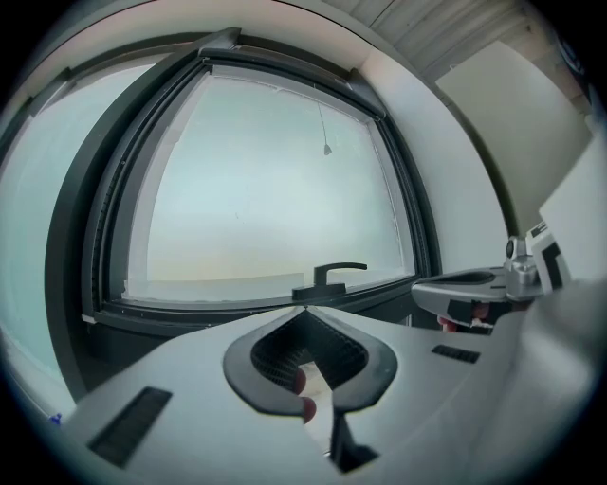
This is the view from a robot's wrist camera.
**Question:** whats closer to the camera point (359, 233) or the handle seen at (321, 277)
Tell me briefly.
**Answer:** The handle seen at (321, 277), it seems.

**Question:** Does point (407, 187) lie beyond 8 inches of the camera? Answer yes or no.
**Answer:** yes

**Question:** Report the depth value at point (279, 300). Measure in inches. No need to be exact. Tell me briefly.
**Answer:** Point (279, 300) sits about 10 inches away.

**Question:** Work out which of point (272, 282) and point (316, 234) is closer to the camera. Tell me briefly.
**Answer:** Point (272, 282) is in front.

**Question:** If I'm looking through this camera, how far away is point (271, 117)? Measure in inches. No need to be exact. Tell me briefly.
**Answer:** Roughly 14 inches.

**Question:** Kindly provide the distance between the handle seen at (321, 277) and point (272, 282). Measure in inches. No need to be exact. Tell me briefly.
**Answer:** I get 4 inches.

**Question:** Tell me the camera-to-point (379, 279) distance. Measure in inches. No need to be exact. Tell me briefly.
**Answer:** It's 15 inches away.

